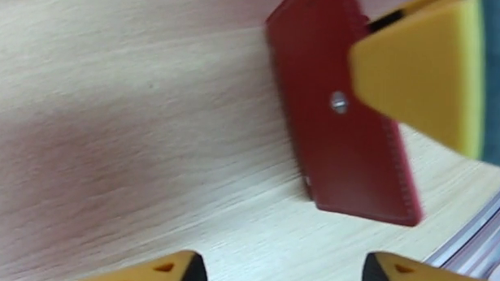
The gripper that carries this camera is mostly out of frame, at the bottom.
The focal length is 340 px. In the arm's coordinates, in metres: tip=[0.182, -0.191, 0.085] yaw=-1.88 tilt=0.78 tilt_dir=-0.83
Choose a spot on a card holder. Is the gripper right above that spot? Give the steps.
Card holder: at (341, 105)
Where the gripper would land: (210, 222)
Offset right in the picture ≈ 0.036 m
Offset up in the picture ≈ 0.054 m
Picture right, in the arm's axes = (cos(yaw), sin(yaw)) = (cos(-1.88), sin(-1.88)) = (-0.304, -0.953)
Picture up, in the arm's axes = (-sin(yaw), cos(yaw)) = (0.953, -0.304)
Move = offset right × picture right + offset up × picture up = 0.036 × (-0.304, -0.953) + 0.054 × (0.953, -0.304) = (0.041, -0.051) m
Goal = tip + move = (0.182, -0.191) + (0.041, -0.051) = (0.223, -0.242) m
Length of the move = √(0.041² + (-0.051)²) = 0.065 m
Lined up (within 0.02 m)? 0.065 ≥ 0.02, so no
